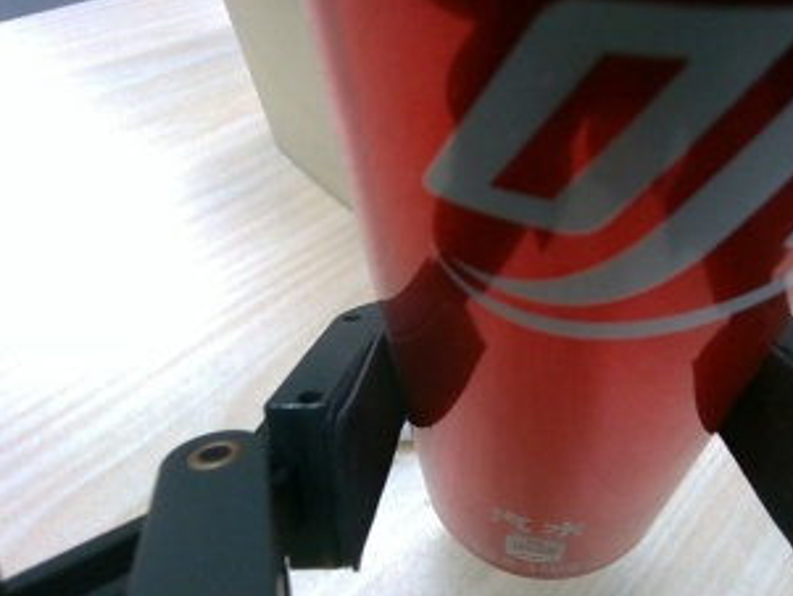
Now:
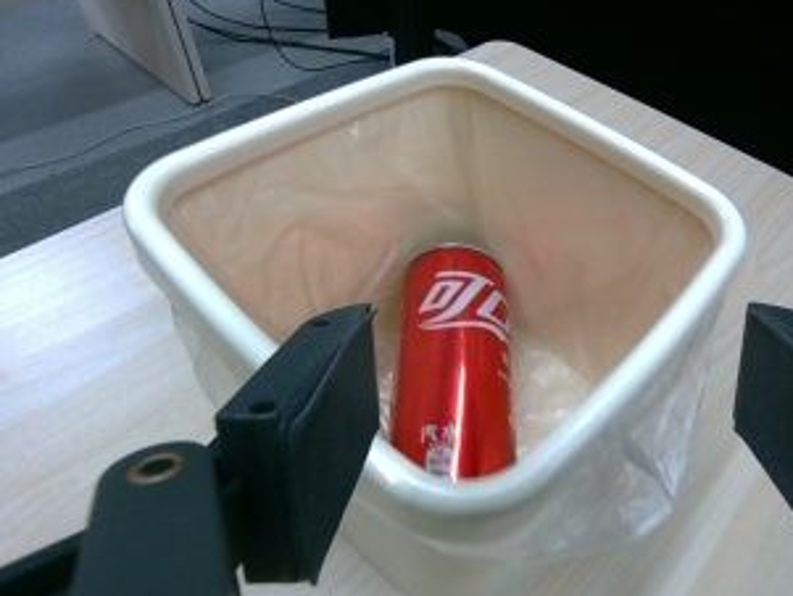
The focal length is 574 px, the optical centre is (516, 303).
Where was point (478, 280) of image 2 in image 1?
out of view
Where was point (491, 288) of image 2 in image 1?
out of view
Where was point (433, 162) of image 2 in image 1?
out of view
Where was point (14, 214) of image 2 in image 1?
hidden
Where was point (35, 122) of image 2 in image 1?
hidden
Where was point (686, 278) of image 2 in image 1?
out of view
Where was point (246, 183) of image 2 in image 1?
out of view
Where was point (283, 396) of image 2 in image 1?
on the gripper
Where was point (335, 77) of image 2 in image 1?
hidden
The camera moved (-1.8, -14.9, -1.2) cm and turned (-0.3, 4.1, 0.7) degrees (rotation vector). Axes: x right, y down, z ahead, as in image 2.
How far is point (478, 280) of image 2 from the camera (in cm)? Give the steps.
In image 1: out of view, so can't triangulate
Depth ≈ 28.0 cm
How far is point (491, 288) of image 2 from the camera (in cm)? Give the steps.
In image 1: out of view, so can't triangulate
Depth ≈ 28.2 cm
